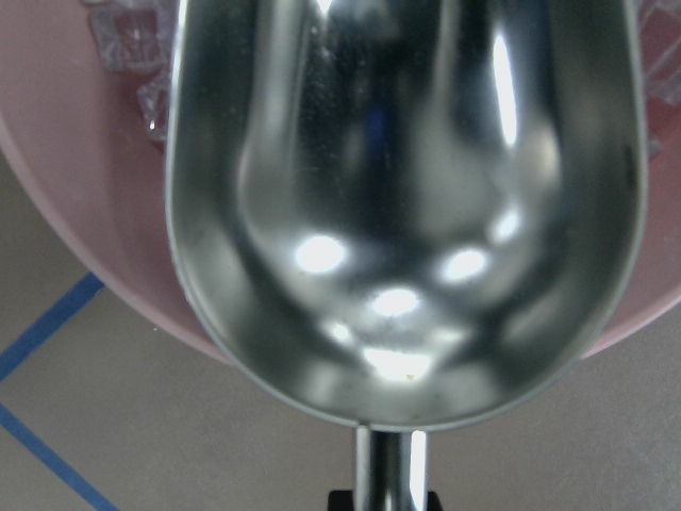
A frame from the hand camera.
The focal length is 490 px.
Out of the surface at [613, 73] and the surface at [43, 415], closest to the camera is the surface at [613, 73].
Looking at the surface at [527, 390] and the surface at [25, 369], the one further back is the surface at [25, 369].
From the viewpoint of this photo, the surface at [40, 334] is 0.239m away.
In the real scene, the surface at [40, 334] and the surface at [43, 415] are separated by 0.046m, point to point.
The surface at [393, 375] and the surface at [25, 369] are 0.217m apart.
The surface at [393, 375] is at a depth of 0.114m.
